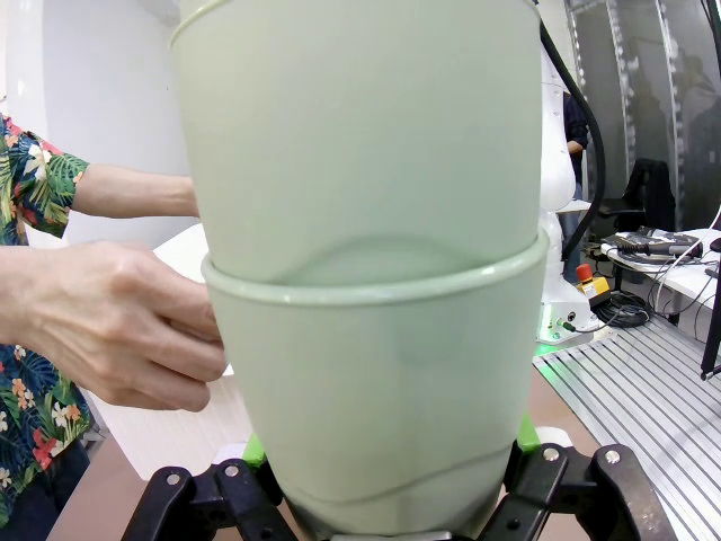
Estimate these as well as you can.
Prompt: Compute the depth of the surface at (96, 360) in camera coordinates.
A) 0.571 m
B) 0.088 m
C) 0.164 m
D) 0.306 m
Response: C) 0.164 m

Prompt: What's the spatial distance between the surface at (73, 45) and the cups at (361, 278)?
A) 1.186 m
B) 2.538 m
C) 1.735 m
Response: B) 2.538 m

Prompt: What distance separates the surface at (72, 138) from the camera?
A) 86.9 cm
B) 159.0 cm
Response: B) 159.0 cm

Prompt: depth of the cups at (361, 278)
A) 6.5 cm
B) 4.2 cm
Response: A) 6.5 cm

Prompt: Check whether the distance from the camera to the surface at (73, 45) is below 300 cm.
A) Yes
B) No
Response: A) Yes

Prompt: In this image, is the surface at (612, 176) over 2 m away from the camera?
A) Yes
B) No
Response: A) Yes

